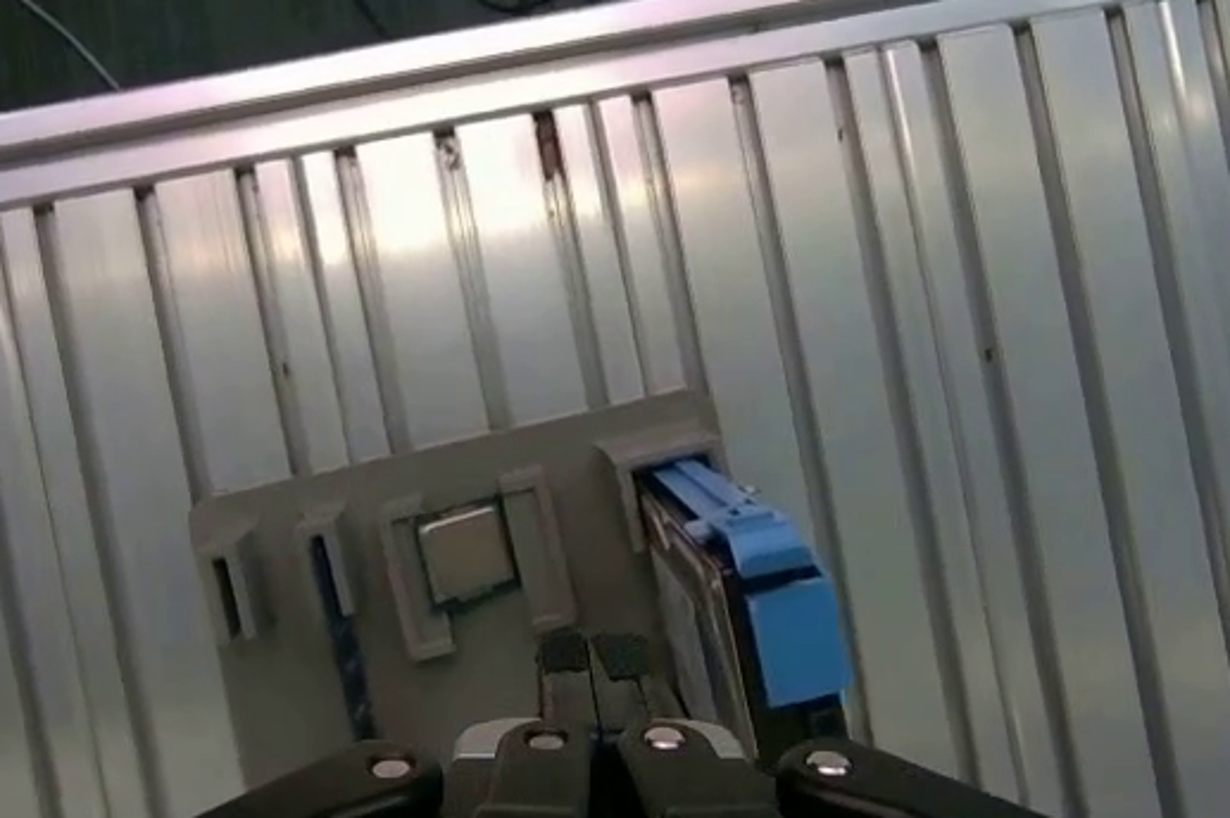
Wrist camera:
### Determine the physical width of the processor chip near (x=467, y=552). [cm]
Approx. 3.1 centimeters.

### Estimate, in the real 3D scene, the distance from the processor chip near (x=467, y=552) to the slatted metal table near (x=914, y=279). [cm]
Approx. 20.9 centimeters.

